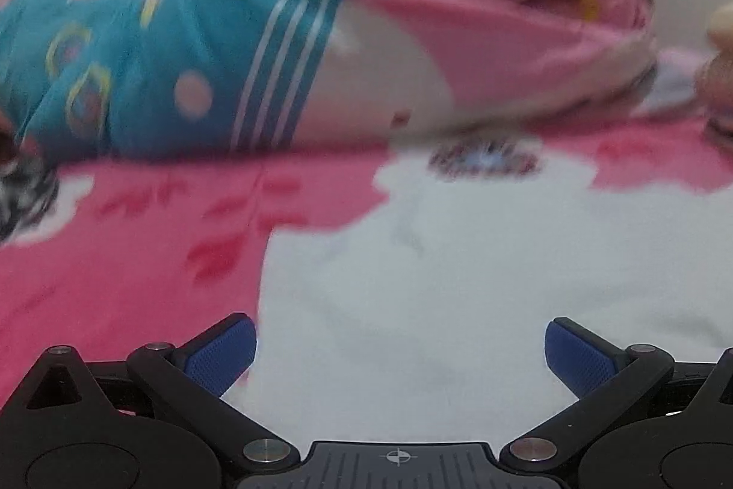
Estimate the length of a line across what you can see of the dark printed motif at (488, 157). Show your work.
True size: about 12.5 cm
Opposite edges: (430, 160), (537, 156)
Size in pixels = sqrt((537 - 430)^2 + (160 - 156)^2) = 107 px
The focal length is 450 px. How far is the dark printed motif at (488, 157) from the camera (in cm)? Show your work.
Distance = focal length * true size / size in pixels = 450 * 12.5 / 107 = 52.6 cm
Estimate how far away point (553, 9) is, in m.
0.629
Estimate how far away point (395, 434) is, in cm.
17.2
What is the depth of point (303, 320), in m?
0.240
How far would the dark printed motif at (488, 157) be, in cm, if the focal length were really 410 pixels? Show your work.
Distance = focal length * true size / size in pixels = 410 * 12.5 / 107 = 47.9 cm
